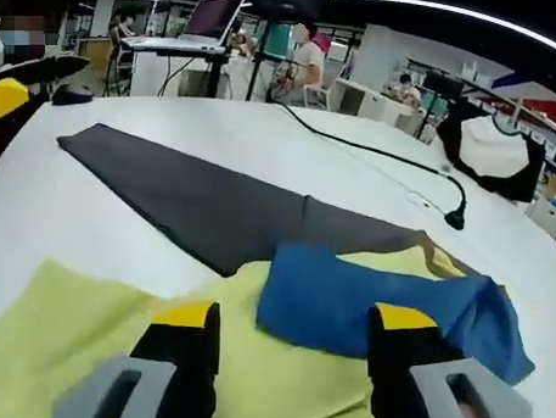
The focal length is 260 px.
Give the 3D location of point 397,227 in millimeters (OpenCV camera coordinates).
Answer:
(140, 23, 281)

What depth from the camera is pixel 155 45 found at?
0.47m

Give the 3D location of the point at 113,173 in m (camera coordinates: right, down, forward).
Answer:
(-0.171, -0.033, 0.225)

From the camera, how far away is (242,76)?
6.374 feet

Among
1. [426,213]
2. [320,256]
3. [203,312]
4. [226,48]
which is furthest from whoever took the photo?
[226,48]

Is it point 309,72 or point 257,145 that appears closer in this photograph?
point 257,145

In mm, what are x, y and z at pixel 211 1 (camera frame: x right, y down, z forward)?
(-238, -677, 626)

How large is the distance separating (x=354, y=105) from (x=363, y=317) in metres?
3.92

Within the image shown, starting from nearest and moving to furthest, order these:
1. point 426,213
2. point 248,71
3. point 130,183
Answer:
1. point 130,183
2. point 426,213
3. point 248,71

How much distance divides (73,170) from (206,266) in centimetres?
19.1

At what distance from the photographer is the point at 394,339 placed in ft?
0.24

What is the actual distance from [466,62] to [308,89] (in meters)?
3.99

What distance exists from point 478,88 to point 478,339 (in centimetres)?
542.6

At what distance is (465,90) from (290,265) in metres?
5.53

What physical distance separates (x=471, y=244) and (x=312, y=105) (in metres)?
2.11

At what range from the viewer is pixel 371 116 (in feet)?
10.14

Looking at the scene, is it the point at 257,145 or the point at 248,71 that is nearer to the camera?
the point at 257,145

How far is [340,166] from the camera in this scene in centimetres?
40.0

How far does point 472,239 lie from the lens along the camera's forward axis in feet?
1.02

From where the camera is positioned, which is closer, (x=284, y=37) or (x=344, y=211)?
(x=344, y=211)

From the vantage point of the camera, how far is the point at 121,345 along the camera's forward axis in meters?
0.10

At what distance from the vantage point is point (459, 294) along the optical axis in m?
0.17

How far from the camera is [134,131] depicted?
0.32 metres
